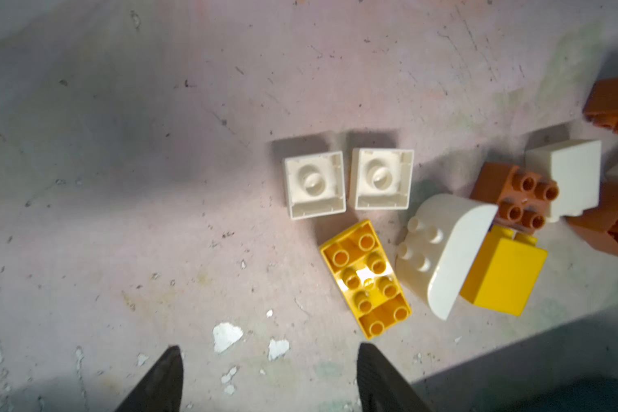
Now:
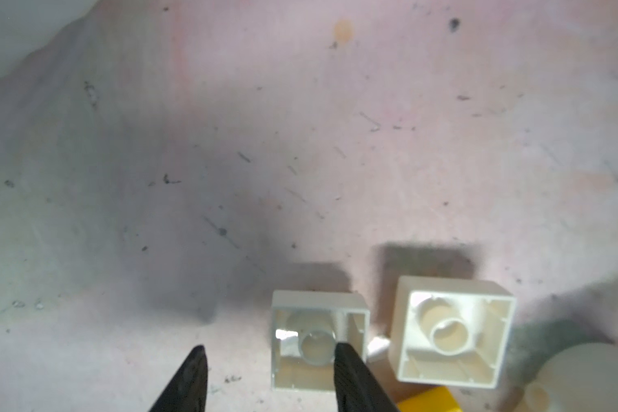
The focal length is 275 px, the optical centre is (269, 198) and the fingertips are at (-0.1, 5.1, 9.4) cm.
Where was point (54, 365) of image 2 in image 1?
[87, 233]
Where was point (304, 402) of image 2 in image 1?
[277, 248]
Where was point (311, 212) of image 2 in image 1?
[282, 110]
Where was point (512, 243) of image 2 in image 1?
[397, 131]
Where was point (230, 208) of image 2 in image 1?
[230, 105]
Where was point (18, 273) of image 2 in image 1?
[62, 156]
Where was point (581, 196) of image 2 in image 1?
[429, 102]
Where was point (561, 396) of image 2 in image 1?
[424, 219]
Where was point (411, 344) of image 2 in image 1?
[361, 189]
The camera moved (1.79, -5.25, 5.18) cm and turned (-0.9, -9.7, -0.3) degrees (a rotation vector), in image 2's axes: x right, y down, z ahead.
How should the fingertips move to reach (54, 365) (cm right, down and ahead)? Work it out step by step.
Same point in image 1: (87, 233)
Lens distortion: small
Corrected for the turn = (87, 233) rotated by (0.9, 9.7, 0.3) degrees = (148, 225)
Disparity in y = 225 - 365 = -140 px
Pixels from centre = 225 - 198 = 27 px
Depth = (focal length * move down - pixels from centre * move ahead) / disparity = (275 * (-5.25) - 27 * 5.18) / (-140) = (-1443.75 - 139.86) / (-140) = -1583.61 / (-140) = 11.3 cm
Right of the camera ≈ -8.9 cm
Down from the camera ≈ 6.4 cm
From the fingertips = (right, down, depth) - fingertips = (-8.9, 6.4, 11.3) - (-0.1, 5.1, 9.4) = (-8.8, 1.3, 1.9) cm
Between the fingers? no
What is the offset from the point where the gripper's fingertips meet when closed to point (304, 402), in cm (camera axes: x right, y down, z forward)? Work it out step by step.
Same point in image 1: (277, 248)
Lens distortion: small
Corrected for the turn = (277, 248) rotated by (0.9, 9.7, 0.3) degrees = (324, 245)
Disparity in y = 245 - 402 = -157 px
Pixels from centre = 245 - 198 = 47 px
Depth = (focal length * move down - pixels from centre * move ahead) / disparity = (275 * (-5.25) - 47 * 5.18) / (-157) = (-1443.75 - 243.46) / (-157) = -1687.21 / (-157) = 10.7 cm
Right of the camera ≈ 1.4 cm
Down from the camera ≈ 7.4 cm
From the fingertips = (right, down, depth) - fingertips = (1.4, 7.4, 10.7) - (-0.1, 5.1, 9.4) = (1.5, 2.3, 1.3) cm
Between the fingers? no
